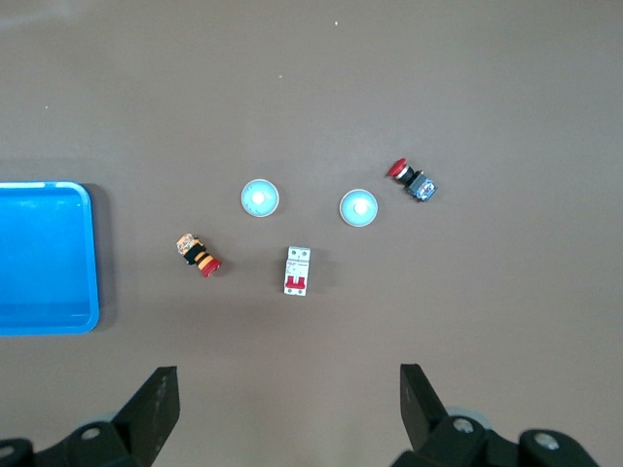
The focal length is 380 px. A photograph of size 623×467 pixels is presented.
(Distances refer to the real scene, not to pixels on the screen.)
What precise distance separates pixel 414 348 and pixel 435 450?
619 millimetres

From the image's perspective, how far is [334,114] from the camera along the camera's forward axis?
637mm

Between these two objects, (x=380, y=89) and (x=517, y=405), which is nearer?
(x=380, y=89)

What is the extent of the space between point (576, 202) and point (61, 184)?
0.87 meters

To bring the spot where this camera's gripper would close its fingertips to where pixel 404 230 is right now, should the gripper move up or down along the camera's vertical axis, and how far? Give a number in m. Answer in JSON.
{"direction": "up", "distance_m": 0.068}

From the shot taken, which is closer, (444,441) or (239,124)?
(444,441)

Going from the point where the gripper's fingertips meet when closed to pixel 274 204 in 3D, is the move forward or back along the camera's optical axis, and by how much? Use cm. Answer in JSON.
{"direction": "forward", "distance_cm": 46.6}

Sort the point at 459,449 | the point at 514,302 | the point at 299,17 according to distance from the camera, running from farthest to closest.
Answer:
the point at 514,302
the point at 299,17
the point at 459,449

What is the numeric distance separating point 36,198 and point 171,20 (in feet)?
1.26

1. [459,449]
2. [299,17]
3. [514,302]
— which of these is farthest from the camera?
[514,302]

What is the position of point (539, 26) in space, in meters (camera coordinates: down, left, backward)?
(-0.347, -0.376, -0.621)

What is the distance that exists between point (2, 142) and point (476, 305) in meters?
0.87

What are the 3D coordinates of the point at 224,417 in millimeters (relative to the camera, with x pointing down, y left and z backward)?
(337, 165, -689)

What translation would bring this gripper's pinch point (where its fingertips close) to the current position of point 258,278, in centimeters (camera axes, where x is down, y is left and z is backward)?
(1.7, 8.7, -50.0)

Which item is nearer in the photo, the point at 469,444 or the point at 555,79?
the point at 469,444

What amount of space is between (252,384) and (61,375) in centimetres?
35.0

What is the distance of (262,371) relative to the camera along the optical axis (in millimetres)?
680

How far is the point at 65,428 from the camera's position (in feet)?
2.27

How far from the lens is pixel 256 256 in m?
0.66

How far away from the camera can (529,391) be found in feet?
2.23

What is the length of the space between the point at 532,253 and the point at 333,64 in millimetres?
475

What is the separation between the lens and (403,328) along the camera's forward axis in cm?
67.1

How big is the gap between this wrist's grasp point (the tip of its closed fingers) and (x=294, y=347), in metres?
0.53

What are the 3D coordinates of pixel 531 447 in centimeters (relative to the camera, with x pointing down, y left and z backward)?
(5.3, -5.5, -9.4)

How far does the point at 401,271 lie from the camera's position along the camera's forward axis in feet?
2.17

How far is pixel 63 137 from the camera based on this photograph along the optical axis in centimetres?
64.2

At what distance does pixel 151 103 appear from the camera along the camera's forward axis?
63.6 centimetres
